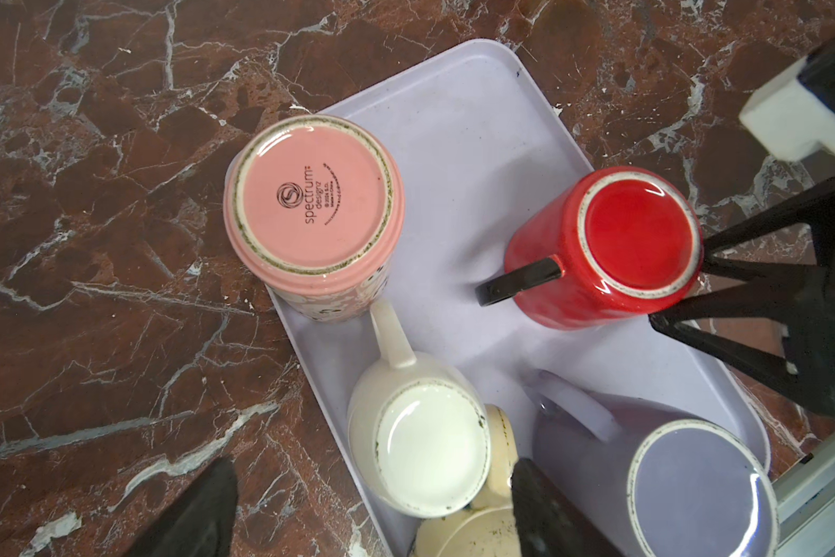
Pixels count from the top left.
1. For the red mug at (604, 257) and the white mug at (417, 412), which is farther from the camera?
The red mug.
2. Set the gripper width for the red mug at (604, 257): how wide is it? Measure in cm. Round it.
Around 8cm.
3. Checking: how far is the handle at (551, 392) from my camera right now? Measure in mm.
Around 212mm.
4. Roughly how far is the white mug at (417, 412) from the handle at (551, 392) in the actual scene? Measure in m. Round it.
Around 0.10m.
